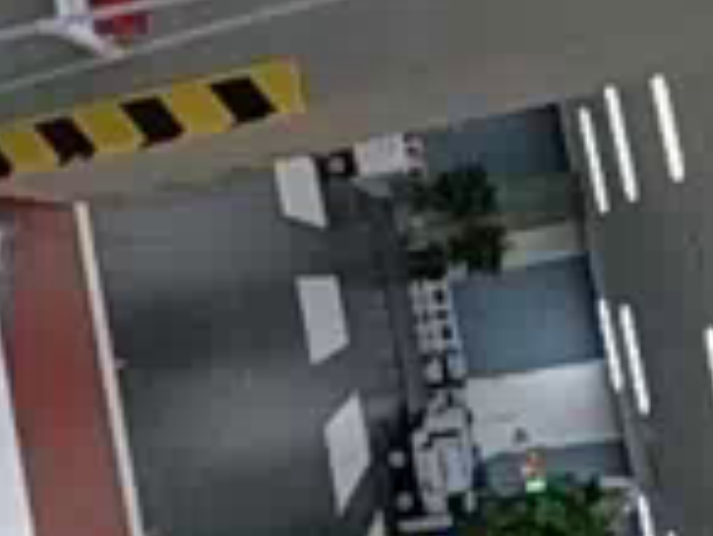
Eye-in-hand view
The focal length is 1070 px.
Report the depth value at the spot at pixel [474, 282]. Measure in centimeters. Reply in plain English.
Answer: The spot at pixel [474, 282] appears at a camera distance of 921.1 centimeters.
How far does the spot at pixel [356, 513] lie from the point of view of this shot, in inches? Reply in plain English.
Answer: In camera coordinates, the spot at pixel [356, 513] has a depth of 284.8 inches.
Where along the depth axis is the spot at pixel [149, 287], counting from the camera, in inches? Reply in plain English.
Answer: The range from the camera to the spot at pixel [149, 287] is 144.2 inches.
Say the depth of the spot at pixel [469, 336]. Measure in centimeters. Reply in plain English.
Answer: Seen from the camera, the spot at pixel [469, 336] lies at a depth of 919.0 centimeters.
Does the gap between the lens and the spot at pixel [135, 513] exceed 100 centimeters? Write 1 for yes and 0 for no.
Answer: 1
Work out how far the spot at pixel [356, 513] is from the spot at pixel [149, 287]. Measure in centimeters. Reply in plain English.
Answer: Between the spot at pixel [356, 513] and the spot at pixel [149, 287], the distance is 396.0 centimeters.
